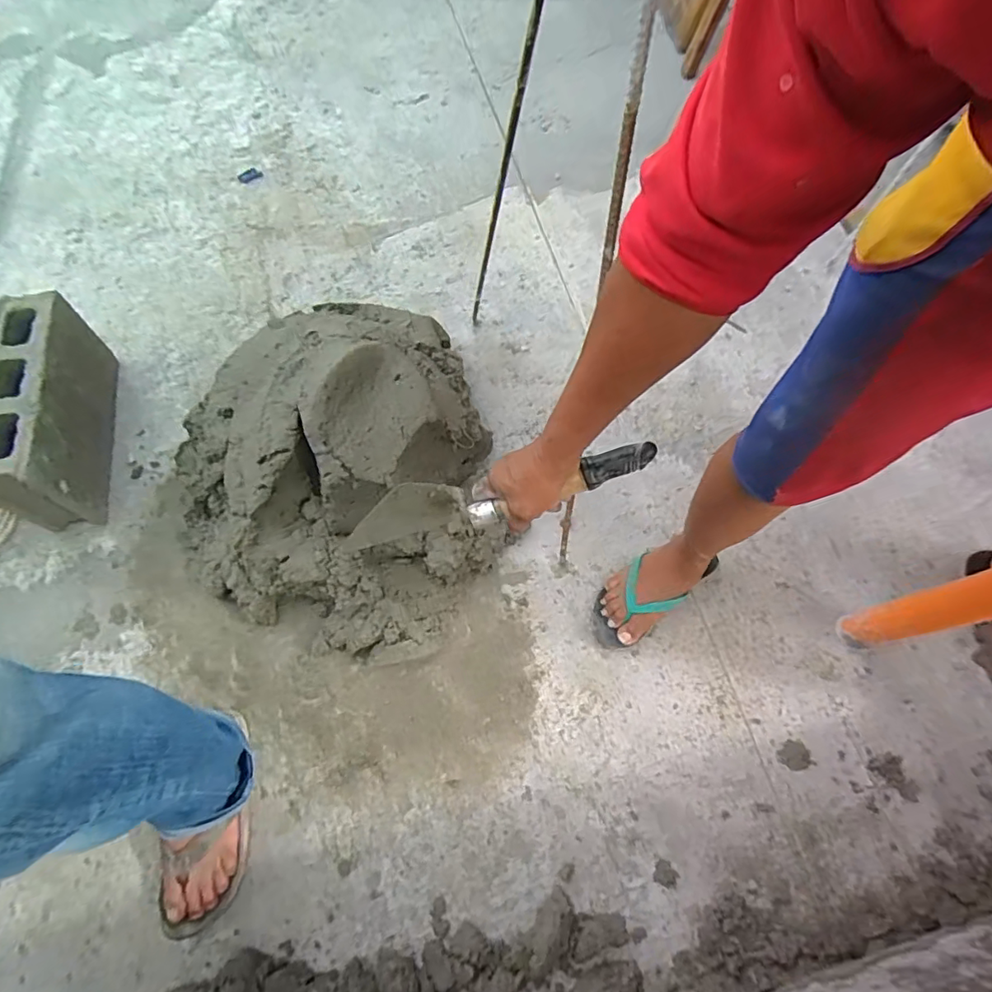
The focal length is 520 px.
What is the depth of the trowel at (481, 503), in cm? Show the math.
Edges: (361, 520), (649, 463)
Physical span ≈ 33.5 cm
Apparent span = √((649 - 361)² + (520 - 463)²) = 294 px
Depth = focal length · physical span / apparent span = 520 · 33.5 / 294 = 59.3 cm
